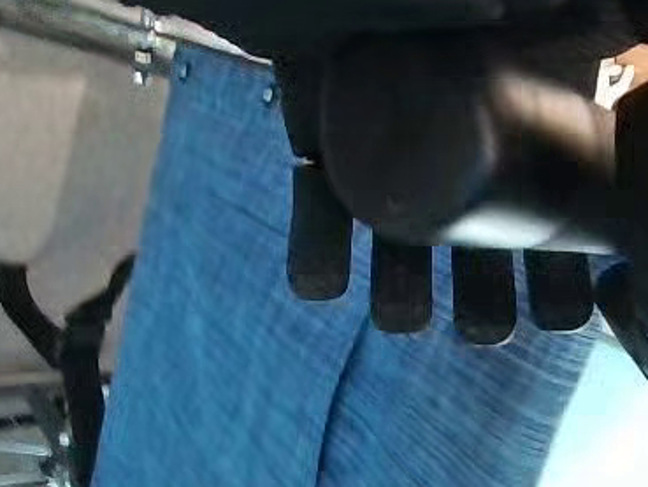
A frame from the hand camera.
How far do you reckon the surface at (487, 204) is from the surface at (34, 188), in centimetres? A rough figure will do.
Straight line: 82 cm.
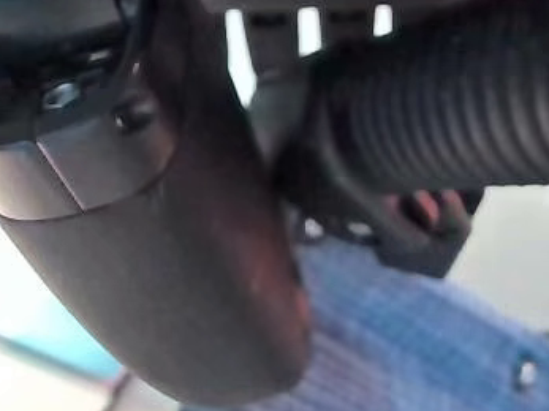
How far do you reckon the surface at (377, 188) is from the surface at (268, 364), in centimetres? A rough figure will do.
Straight line: 3 cm.
